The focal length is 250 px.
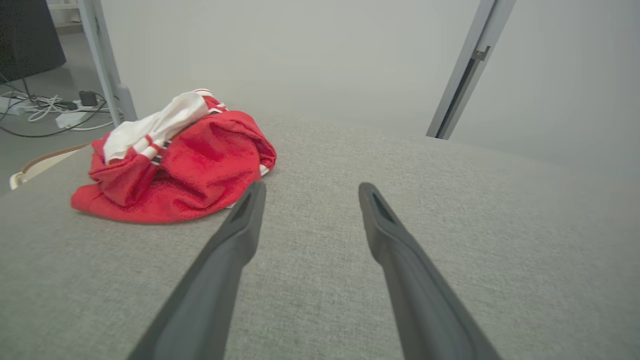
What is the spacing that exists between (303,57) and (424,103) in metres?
0.358

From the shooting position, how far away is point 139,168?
18.7cm

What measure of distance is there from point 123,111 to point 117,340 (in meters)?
0.972

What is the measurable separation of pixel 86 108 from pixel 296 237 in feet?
4.403

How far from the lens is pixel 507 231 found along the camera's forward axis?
236 millimetres

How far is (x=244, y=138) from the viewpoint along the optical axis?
228mm

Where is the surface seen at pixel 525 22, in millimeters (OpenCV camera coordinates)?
(486, -353, 553)

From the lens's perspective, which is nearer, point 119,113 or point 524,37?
point 524,37

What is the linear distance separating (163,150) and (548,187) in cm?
44.5

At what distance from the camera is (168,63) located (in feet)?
2.382

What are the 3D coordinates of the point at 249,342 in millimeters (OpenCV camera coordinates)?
(-41, 101, 141)

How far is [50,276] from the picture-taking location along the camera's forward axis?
156 mm

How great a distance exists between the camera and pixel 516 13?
21.59 inches

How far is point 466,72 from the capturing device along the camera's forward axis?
0.648 metres

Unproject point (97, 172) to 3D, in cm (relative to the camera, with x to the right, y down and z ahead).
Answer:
(-17.1, 0.1, 18.3)

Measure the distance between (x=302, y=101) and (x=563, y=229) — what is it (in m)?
0.634

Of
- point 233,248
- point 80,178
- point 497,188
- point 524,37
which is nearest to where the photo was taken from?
point 233,248

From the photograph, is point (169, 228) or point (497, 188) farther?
point (497, 188)

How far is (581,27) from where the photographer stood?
20.96 inches

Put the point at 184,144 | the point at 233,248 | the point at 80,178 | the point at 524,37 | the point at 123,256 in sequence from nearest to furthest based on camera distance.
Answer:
the point at 233,248
the point at 123,256
the point at 184,144
the point at 80,178
the point at 524,37

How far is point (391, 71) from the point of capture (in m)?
0.649

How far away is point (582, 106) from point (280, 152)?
82.2 cm

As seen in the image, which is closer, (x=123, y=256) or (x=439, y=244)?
(x=123, y=256)
